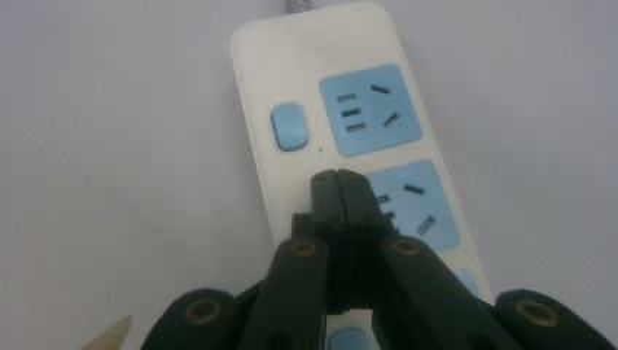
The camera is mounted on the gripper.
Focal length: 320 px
The real width of the small blue switch is roughly 12 millimeters.
The true length of the small blue switch, not its pixel size, is 18 millimeters.
The physical width of the blue socket plate comes out to 33 millimeters.
Straight-line distance, the power strip near (350, 137) to the blue socket plate near (370, 110): 14 millimeters.
